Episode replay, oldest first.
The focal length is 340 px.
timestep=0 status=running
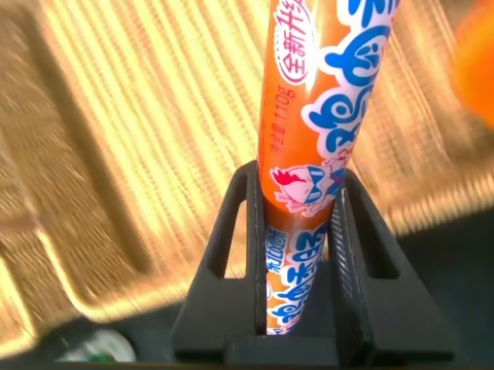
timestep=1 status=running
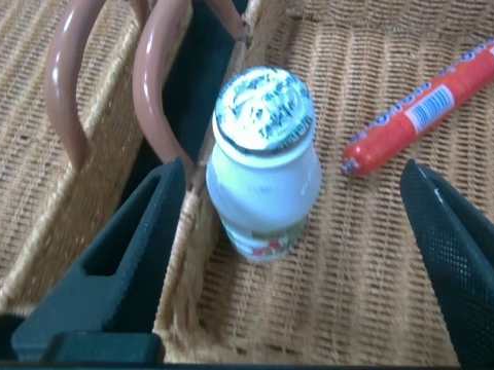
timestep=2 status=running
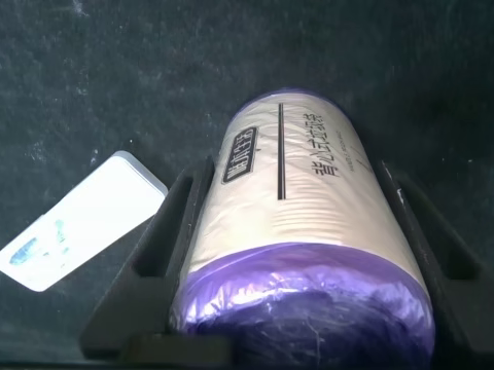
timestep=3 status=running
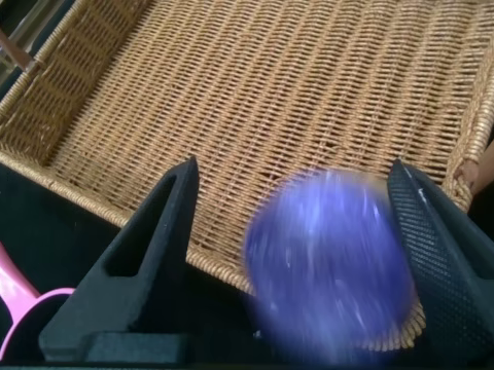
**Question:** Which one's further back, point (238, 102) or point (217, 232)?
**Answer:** Point (238, 102)

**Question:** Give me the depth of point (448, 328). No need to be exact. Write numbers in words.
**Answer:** Eight centimetres

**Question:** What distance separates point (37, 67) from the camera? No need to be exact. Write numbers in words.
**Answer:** Thirty-four centimetres

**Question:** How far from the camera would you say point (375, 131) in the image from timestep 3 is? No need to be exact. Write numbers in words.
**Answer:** Twenty-five centimetres

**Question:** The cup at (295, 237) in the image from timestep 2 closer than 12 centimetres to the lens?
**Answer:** Yes

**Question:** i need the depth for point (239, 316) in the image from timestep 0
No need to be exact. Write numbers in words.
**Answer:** Seven centimetres

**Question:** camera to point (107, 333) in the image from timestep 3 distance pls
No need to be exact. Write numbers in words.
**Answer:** Six centimetres

